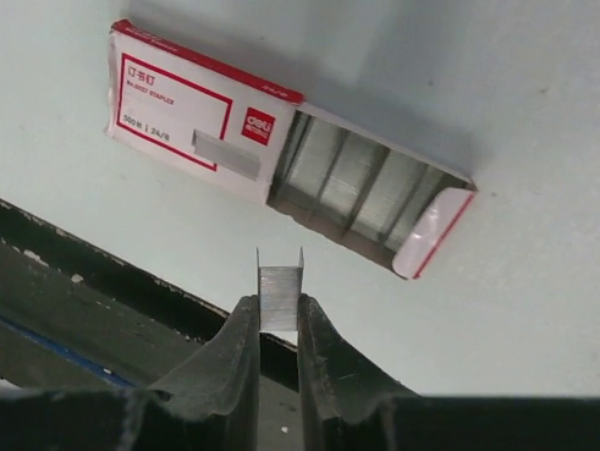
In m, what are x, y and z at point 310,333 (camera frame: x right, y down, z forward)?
(0.002, 0.025, 0.109)

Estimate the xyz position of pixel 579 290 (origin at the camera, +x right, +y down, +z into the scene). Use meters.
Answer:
(0.091, 0.021, 0.156)

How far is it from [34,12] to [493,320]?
0.661ft

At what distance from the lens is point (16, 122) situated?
204 mm

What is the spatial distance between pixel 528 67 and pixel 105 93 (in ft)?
0.474

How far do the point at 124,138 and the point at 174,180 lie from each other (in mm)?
25

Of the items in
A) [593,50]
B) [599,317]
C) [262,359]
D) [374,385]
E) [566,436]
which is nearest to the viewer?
[566,436]

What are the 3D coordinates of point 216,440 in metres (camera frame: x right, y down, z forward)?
(-0.009, 0.023, 0.050)

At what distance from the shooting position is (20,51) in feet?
0.611

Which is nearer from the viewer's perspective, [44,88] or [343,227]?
[343,227]

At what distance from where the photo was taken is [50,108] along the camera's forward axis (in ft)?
0.637

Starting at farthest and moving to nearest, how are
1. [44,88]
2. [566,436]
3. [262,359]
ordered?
[262,359] → [44,88] → [566,436]

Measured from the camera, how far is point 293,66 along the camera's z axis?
0.154 metres

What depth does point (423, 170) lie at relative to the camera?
5.93 inches

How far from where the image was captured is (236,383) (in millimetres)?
82

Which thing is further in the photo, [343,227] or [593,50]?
[343,227]

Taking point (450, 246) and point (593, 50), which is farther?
point (450, 246)

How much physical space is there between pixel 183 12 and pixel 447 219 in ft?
0.352

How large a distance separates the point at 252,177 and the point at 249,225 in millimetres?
29

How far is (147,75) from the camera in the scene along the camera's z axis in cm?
16.0

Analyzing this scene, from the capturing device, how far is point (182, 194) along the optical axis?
19.2 centimetres

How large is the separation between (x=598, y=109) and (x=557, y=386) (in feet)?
0.333

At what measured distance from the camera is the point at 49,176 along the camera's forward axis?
0.697 feet
